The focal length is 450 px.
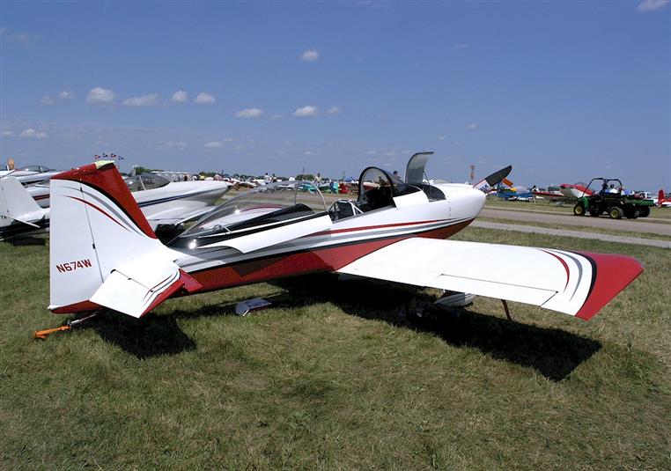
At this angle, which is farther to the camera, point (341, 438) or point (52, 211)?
point (52, 211)

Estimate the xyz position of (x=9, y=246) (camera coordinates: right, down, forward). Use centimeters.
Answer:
(-759, 27, 1046)

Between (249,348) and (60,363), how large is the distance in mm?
1745

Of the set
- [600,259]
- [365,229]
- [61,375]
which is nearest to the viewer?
[61,375]

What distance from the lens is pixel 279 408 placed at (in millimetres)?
3525

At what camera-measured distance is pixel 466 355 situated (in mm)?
4570

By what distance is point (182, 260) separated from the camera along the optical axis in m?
4.89

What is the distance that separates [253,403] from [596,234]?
13.9 metres

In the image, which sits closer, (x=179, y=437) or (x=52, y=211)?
(x=179, y=437)

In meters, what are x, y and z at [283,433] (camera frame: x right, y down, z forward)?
(-0.37, 1.41, 3.20)

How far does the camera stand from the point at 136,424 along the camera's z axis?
10.6 feet

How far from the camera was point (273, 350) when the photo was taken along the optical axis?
4613mm

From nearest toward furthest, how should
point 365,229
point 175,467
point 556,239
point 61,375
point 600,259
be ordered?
1. point 175,467
2. point 61,375
3. point 600,259
4. point 365,229
5. point 556,239

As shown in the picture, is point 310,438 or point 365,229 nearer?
point 310,438

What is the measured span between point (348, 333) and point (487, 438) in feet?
7.32

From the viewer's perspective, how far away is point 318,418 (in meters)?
3.40

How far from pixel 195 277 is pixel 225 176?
7150 centimetres

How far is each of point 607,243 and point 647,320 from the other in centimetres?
710

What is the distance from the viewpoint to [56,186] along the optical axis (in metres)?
4.15

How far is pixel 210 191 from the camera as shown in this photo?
1405 centimetres

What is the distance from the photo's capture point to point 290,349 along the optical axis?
466cm

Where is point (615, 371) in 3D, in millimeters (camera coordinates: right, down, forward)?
(2656, 1288, 4270)

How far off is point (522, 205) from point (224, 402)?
111ft
